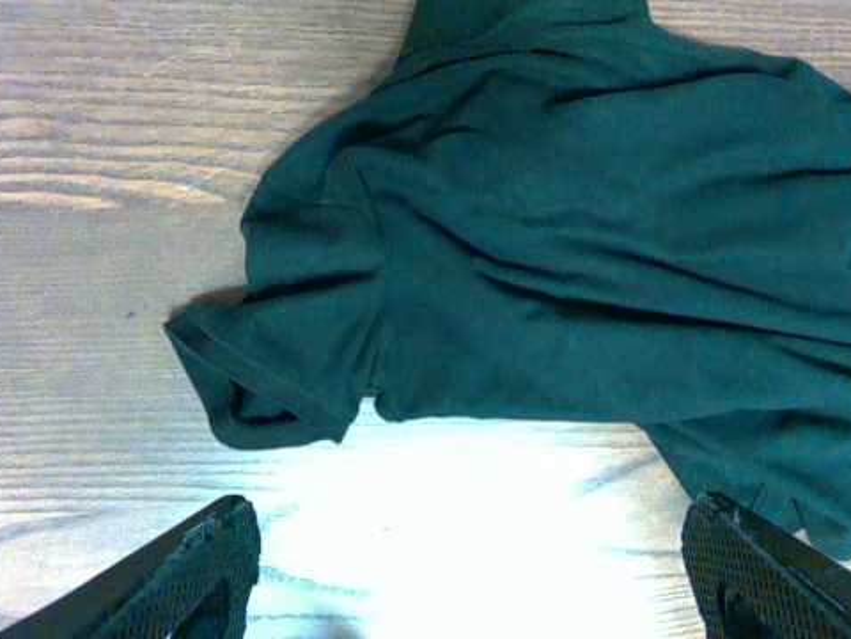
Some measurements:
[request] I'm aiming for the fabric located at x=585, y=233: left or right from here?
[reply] Right.
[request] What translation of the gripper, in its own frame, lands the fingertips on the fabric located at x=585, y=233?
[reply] Right 71 mm; down 40 mm; forward 284 mm.
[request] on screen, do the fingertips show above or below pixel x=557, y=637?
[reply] Above.
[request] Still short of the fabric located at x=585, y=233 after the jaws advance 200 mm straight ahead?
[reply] Yes.
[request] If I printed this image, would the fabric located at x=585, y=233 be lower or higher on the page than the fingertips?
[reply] Higher.
